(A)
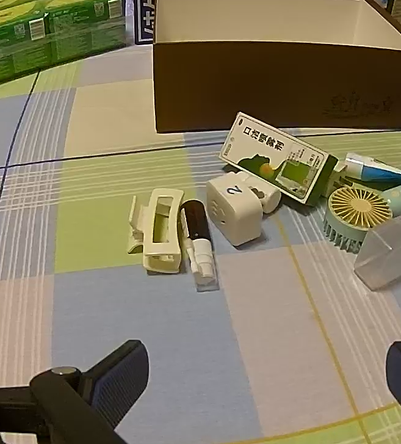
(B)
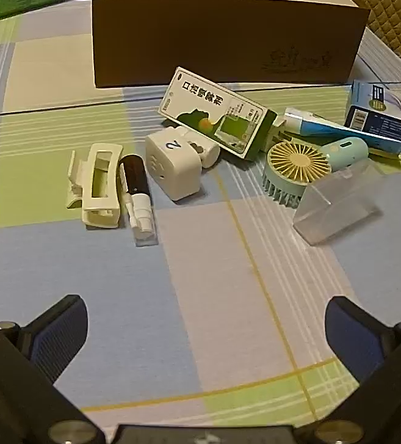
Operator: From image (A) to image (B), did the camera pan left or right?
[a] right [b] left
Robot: a
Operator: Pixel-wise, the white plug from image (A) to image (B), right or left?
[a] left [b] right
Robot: a
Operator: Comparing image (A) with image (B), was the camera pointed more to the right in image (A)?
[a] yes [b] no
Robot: b
